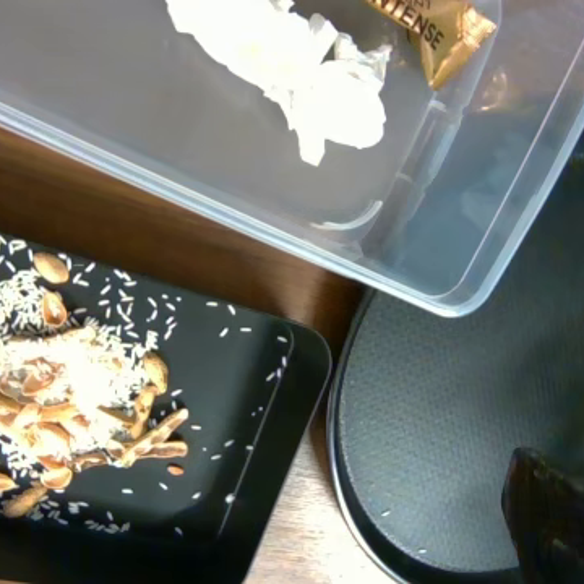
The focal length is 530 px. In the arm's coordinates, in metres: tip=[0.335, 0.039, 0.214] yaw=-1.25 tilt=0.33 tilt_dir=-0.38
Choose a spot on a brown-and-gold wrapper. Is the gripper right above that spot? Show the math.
Brown-and-gold wrapper: at (448, 26)
Spot straight below the gripper: (168, 271)
Offset right in the image: about 0.147 m
Offset up in the image: about 0.135 m
Image right, in the arm's axes = (cos(yaw), sin(yaw)) = (cos(-1.25), sin(-1.25)) = (0.315, -0.949)
Image up, in the arm's axes = (-sin(yaw), cos(yaw)) = (0.949, 0.315)
Move = offset right * image right + offset up * image up = 0.147 * (0.315, -0.949) + 0.135 * (0.949, 0.315) = (0.174, -0.097) m
New position = tip + move = (0.335, 0.039) + (0.174, -0.097) = (0.509, -0.058) m
Length of the move = sqrt(0.174^2 + (-0.097)^2) = 0.199 m
Lined up (within 0.02 m)? 0.199 >= 0.02, so no
